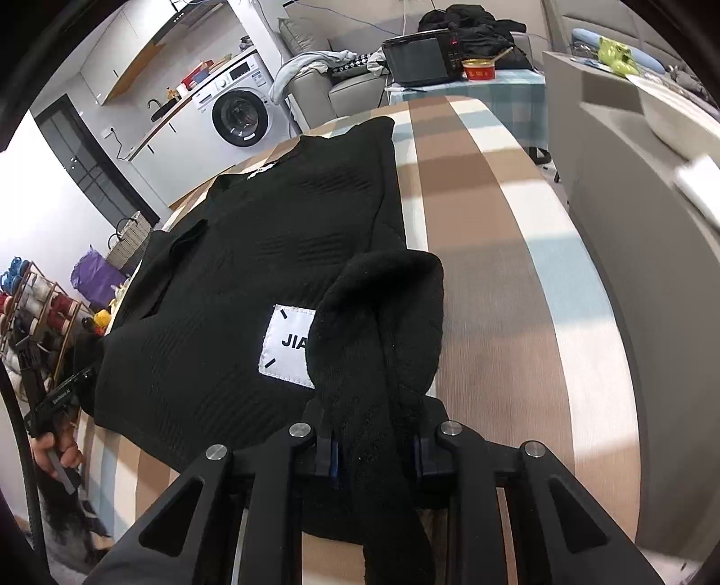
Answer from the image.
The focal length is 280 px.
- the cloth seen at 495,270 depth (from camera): 166 mm.
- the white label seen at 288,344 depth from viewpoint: 166 mm.
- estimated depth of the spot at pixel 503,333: 143 mm.
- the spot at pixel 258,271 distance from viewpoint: 227 mm.
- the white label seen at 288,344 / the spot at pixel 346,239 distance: 93 mm.
